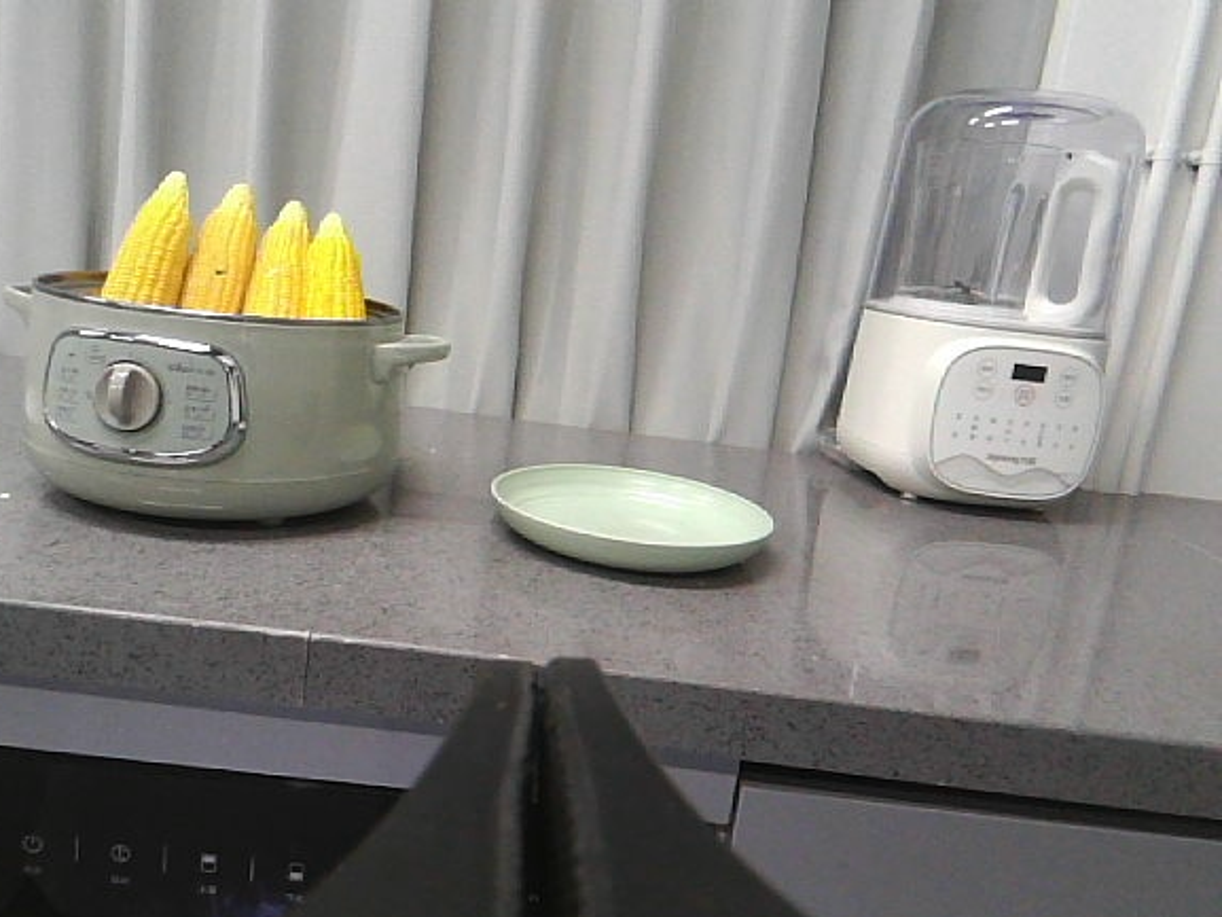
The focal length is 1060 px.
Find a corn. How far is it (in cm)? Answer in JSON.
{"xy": [147, 274], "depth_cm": 73.0}
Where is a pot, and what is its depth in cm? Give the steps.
Position in the image: (166, 411)
Edges: (27, 383), (398, 422)
Apparent span = sqrt((398 - 27)^2 + (422 - 383)^2) = 373 px
Real span ≈ 22.5 cm
Distance from the camera = focal length * real span / apparent span = 1060 * 22.5 / 373 = 63.9 cm
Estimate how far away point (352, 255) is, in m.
0.776
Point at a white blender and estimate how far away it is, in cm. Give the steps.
Position in the image: (975, 382)
Edges: (956, 500), (1020, 92)
Apparent span = sqrt((1020 - 956)^2 + (500 - 92)^2) = 413 px
Real span ≈ 35.6 cm
Distance from the camera = focal length * real span / apparent span = 1060 * 35.6 / 413 = 91.4 cm
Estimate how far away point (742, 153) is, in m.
1.089
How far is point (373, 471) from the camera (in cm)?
70.1
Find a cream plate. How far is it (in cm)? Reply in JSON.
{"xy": [621, 517], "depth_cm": 77.1}
